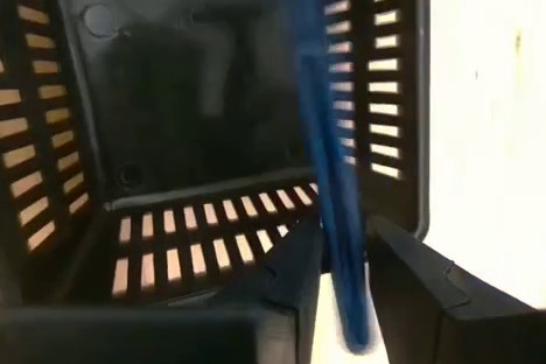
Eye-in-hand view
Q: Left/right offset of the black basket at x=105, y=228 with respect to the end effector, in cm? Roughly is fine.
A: 8 cm left
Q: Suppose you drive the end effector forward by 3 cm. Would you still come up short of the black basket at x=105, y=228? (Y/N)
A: N
